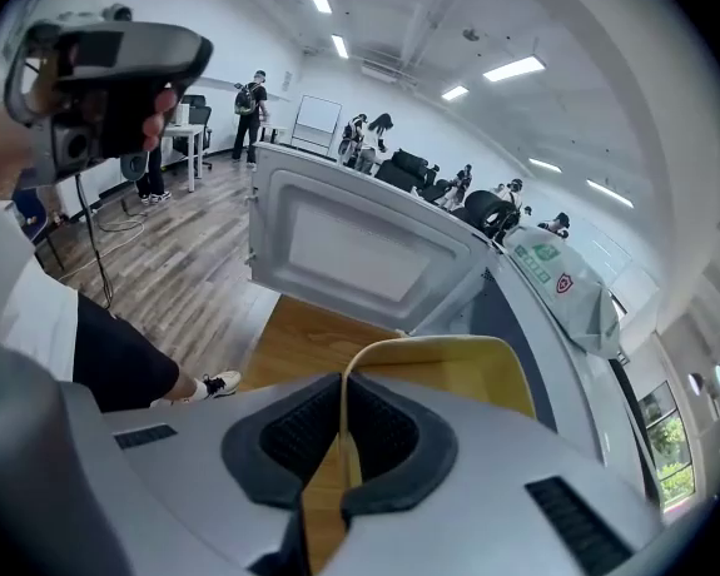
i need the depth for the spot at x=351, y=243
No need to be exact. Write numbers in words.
Twenty-seven centimetres
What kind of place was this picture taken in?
It was taken indoors, in a bright white room with ceiling lights and several people.
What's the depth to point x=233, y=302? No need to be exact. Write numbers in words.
One hundred six centimetres
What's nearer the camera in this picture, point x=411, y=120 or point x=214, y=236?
Point x=214, y=236
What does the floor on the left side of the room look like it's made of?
It looks like wood or wood-effect planks.
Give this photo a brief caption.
Gripper at work in a busy room
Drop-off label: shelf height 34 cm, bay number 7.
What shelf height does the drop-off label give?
34 cm
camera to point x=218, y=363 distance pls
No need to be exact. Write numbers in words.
Eighty centimetres
